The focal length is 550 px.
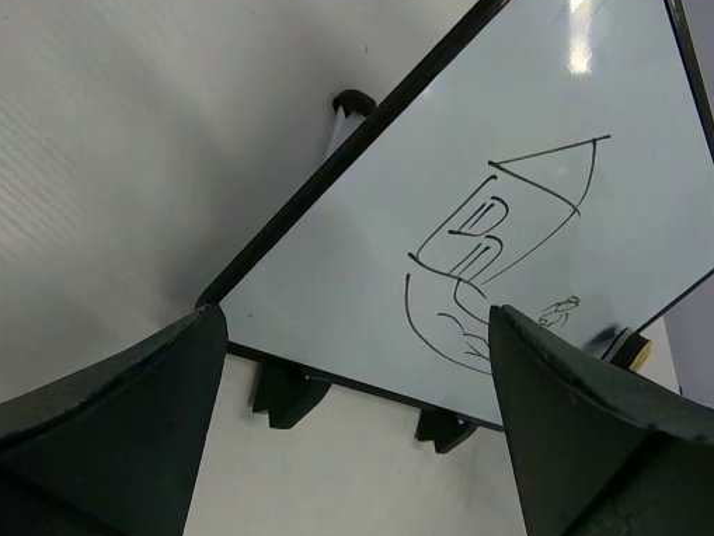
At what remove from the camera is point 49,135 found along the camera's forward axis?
0.19 meters

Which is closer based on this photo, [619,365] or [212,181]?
[212,181]

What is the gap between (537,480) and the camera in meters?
0.11

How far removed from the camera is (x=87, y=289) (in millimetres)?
201

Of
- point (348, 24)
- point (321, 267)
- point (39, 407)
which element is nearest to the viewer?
point (39, 407)

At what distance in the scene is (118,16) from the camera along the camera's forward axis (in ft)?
0.65

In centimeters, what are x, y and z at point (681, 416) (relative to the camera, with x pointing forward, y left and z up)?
(7.4, -4.5, -2.0)

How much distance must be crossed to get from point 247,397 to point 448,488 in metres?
0.21

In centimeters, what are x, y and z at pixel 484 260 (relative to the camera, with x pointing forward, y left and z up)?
(25.0, -5.8, 0.4)

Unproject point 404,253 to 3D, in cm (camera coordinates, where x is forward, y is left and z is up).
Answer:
(22.4, -2.0, 0.6)

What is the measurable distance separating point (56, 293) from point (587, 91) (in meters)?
0.20

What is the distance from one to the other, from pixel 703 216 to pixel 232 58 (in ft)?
0.88

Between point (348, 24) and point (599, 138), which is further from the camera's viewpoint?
point (348, 24)

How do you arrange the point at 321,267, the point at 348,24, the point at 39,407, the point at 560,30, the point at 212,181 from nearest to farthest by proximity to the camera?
1. the point at 39,407
2. the point at 560,30
3. the point at 321,267
4. the point at 212,181
5. the point at 348,24

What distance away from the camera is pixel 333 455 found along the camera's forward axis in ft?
1.00

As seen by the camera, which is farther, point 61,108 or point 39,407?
point 61,108

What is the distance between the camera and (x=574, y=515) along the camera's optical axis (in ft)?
0.28

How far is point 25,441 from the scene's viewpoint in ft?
0.23

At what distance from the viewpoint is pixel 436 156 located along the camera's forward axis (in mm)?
196

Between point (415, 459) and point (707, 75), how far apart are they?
484mm

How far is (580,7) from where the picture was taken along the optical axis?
175 mm

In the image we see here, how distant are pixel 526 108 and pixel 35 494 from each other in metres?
0.18
